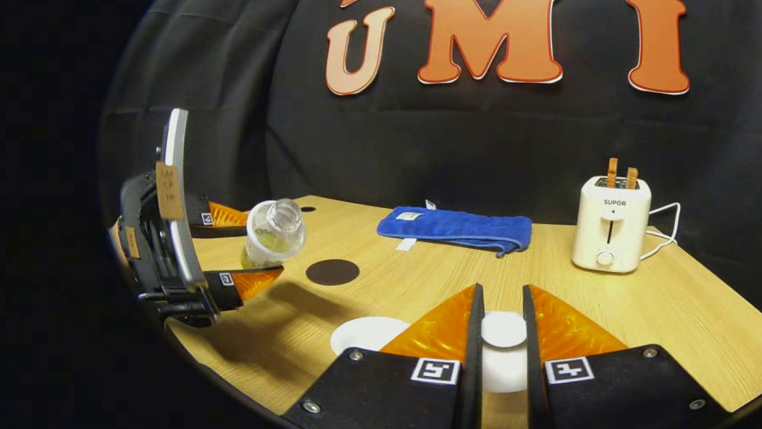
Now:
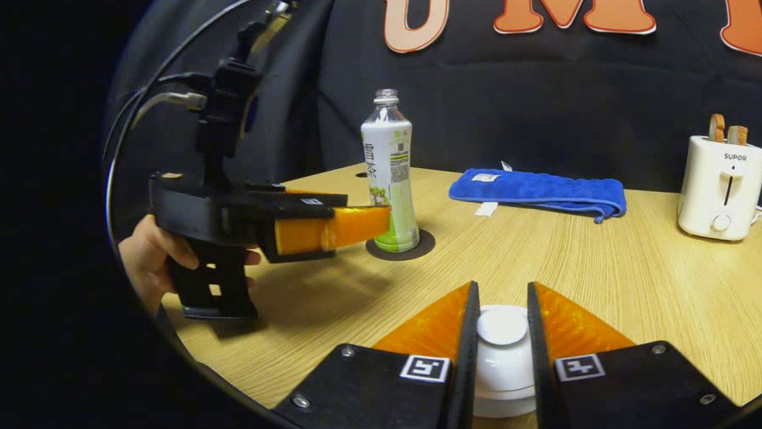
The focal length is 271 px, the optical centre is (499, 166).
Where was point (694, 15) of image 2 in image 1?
[605, 58]
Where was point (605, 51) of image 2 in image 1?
[515, 99]
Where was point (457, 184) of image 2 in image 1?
[384, 222]
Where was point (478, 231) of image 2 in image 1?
[395, 263]
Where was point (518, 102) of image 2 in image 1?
[437, 147]
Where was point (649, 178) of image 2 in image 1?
[559, 213]
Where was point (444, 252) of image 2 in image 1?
[364, 280]
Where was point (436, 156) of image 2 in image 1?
[370, 192]
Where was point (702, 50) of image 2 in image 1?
[608, 94]
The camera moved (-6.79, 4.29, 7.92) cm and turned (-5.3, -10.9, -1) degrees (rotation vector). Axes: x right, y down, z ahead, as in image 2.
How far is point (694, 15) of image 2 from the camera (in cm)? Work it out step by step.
Match in image 1: (605, 58)
Lens distortion: too large to triangulate
Depth: about 34.2 cm
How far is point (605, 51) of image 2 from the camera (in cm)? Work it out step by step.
Match in image 1: (515, 99)
Lens distortion: too large to triangulate
Depth: about 46.3 cm
